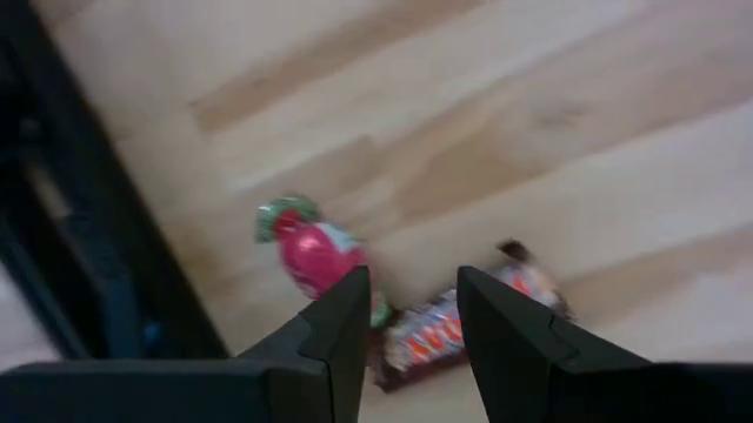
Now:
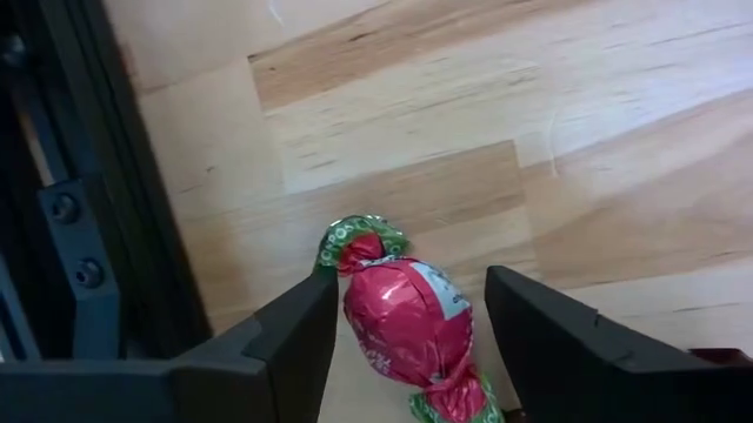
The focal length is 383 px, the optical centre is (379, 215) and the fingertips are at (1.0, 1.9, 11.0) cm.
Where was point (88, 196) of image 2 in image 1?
[99, 218]
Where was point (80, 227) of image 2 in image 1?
[96, 239]
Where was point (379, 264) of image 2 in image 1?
[299, 229]
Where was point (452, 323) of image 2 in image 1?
[348, 257]
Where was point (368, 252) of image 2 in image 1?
[292, 222]
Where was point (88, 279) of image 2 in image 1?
[108, 273]
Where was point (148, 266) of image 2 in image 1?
[146, 259]
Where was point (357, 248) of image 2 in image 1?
[284, 221]
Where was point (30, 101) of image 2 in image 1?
[38, 158]
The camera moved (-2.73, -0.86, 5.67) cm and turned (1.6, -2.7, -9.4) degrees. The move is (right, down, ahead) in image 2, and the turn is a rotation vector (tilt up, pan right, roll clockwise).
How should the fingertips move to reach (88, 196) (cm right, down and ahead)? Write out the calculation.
Same point in image 1: (99, 218)
Lens distortion: too large to triangulate
Estimated depth ≈ 10.9 cm
Right of the camera = (x − centre x) × depth / focal length = (88 − 379) × 10.9 / 383 = -8.3 cm
Down from the camera = (y − centre y) × depth / focal length = (196 − 215) × 10.9 / 383 = -0.5 cm
Offset = (right, down, depth) − fingertips = (-8.3, -0.5, 10.9) − (1.0, 1.9, 11.0) = (-9.3, -2.4, -0.1) cm
Would the fingertips close on that exact spot? no
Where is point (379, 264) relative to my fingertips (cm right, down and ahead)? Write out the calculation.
Same point in image 1: (299, 229)
Lens distortion: small
Without the rotation = (299, 229) rotated by (-1.6, 2.7, 9.4) degrees = (315, 228)
Parallax in x = 315 − 379 = -64 px
Pixels from centre = 315 − 379 = -64 px
Depth = (focal length × move right − pixels from centre × move ahead) / parallax = (383 × (-2.73) − (-64) × 5.67) / (-64) = (-1045.59 − (-362.88)) / (-64) = -682.71 / (-64) = 10.7 cm
Right of the camera = (x − centre x) × depth / focal length = (379 − 379) × 10.7 / 383 = 0.0 cm
Down from the camera = (y − centre y) × depth / focal length = (264 − 215) × 10.7 / 383 = 1.4 cm
Offset = (right, down, depth) − fingertips = (0.0, 1.4, 10.7) − (1.0, 1.9, 11.0) = (-1.0, -0.5, -0.3) cm
Would the fingertips close on that exact spot? yes
